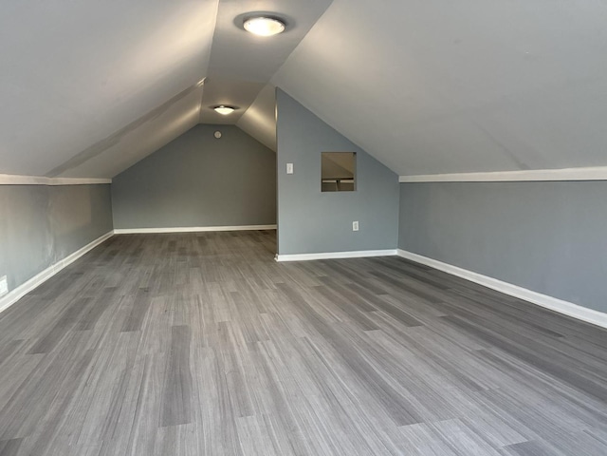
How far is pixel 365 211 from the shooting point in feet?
15.8

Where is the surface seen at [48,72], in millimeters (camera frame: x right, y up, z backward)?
(-1214, 739, -1855)

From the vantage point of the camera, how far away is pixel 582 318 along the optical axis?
262cm

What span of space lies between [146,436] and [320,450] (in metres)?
0.65

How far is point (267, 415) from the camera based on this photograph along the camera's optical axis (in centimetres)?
158

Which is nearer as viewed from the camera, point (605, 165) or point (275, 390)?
point (275, 390)

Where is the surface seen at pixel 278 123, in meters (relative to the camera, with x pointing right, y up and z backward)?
(-0.29, 1.21, -4.48)

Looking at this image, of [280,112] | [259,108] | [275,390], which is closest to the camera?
[275,390]

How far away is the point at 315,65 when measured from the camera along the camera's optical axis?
342 centimetres

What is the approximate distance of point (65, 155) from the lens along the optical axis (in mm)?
3449

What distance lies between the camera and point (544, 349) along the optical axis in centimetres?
219

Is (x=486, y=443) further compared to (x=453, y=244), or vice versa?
(x=453, y=244)

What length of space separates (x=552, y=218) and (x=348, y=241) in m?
2.36

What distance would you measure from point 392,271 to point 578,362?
84.1 inches

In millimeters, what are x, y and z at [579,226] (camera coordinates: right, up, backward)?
(1883, 10, -2660)

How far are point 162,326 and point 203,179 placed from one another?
200 inches

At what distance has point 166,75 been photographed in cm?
321

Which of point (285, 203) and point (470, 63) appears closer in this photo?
point (470, 63)

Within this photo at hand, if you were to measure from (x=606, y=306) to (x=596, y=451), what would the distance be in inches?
57.7

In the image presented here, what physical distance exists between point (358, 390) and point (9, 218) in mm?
2935

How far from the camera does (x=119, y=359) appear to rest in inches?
81.2

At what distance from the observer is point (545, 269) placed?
114 inches

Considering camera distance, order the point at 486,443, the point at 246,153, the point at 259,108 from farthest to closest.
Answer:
the point at 246,153 > the point at 259,108 > the point at 486,443
